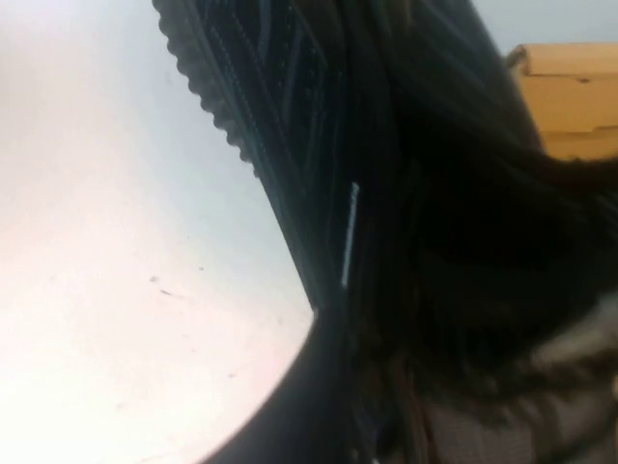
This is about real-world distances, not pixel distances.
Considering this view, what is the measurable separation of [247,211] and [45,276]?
0.135 m

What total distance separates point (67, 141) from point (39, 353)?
0.138m

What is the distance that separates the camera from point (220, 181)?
1.299 feet

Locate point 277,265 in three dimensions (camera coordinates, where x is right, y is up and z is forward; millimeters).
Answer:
(-15, -18, 390)

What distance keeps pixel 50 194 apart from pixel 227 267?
0.124m

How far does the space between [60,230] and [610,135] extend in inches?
15.48

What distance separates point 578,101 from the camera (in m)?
0.356

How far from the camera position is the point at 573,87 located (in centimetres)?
32.7

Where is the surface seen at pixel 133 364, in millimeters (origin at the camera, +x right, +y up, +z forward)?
(-105, -80, 368)

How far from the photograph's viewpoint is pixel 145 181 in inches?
15.36

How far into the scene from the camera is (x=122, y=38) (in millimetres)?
407

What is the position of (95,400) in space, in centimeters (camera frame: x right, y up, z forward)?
(-12.7, -10.1, 36.3)

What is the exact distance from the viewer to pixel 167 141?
1.303 feet

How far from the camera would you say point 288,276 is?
15.32 inches

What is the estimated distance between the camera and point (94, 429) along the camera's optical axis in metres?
0.360

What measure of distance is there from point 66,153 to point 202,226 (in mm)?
102

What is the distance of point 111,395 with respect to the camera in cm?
36.5

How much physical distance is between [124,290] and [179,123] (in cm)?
11.9
